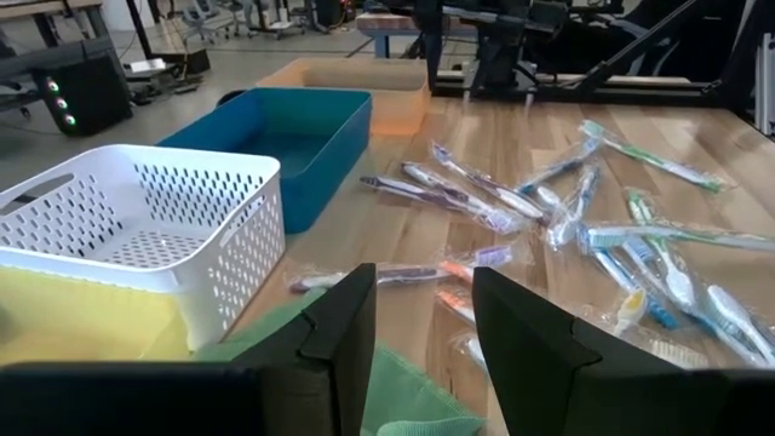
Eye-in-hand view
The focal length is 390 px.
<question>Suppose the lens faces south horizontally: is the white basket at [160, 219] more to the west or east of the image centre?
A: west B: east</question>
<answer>B</answer>
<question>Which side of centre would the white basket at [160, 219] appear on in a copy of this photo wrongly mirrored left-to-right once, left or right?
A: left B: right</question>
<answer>B</answer>
